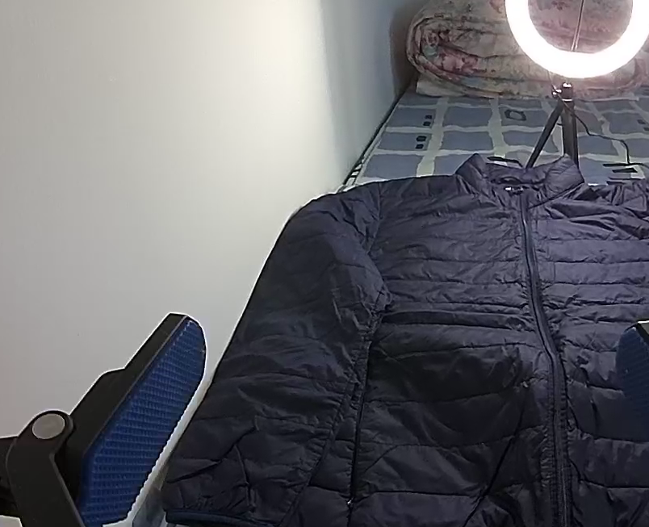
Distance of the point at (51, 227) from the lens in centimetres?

The camera sees the point at (51, 227) at a depth of 32.7 cm.

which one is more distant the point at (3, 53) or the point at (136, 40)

Seen from the camera, of the point at (3, 53) and the point at (136, 40) the further one is the point at (136, 40).

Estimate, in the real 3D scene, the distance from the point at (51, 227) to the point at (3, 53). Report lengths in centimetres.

As the crow flies, the point at (51, 227) to the point at (3, 53) is 12.8 cm.

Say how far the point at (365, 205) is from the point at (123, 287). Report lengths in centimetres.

The direct distance between the point at (365, 205) and the point at (123, 287) works out to 47.3 cm.

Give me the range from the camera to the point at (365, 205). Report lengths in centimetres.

In camera coordinates, the point at (365, 205) has a depth of 80.1 cm.

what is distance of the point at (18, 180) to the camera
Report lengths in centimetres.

From where the picture was taken, the point at (18, 180) is about 29.0 cm away.

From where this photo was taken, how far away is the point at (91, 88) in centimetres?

The photo places the point at (91, 88) at a depth of 34.1 cm.

